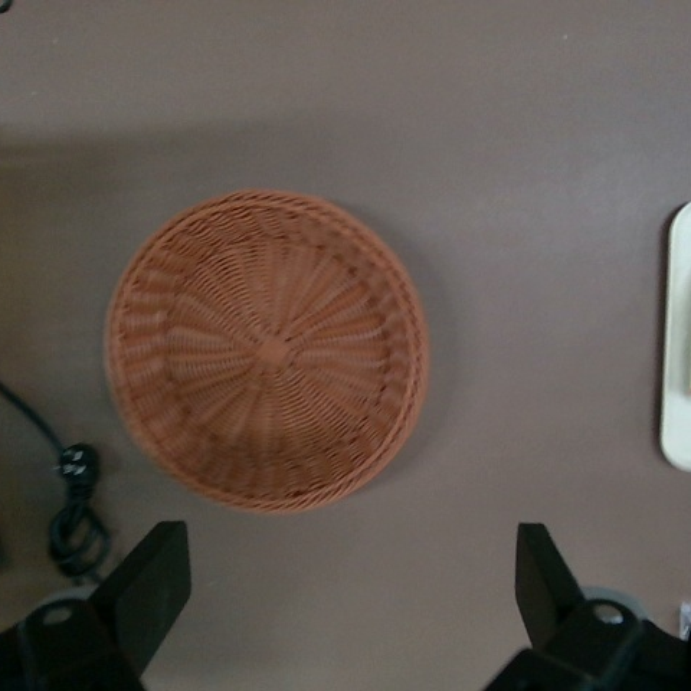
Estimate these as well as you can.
- the basket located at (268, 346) horizontal offset from tool tip: 111mm left
- gripper approach offset of the basket: 380mm
